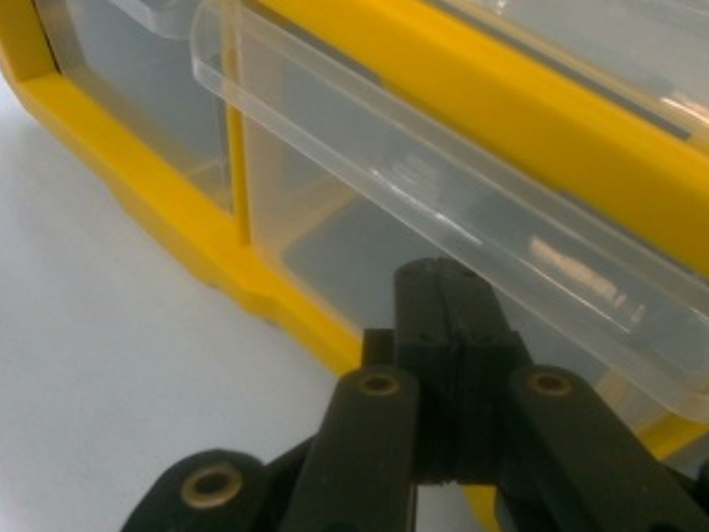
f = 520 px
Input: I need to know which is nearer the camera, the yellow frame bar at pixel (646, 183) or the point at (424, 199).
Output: the yellow frame bar at pixel (646, 183)
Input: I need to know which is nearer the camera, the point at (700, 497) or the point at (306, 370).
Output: the point at (700, 497)
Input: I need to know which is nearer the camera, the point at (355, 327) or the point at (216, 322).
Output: the point at (355, 327)
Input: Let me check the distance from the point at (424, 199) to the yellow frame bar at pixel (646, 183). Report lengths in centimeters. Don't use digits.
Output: four centimetres
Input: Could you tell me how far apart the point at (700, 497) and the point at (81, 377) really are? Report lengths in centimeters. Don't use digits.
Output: sixteen centimetres
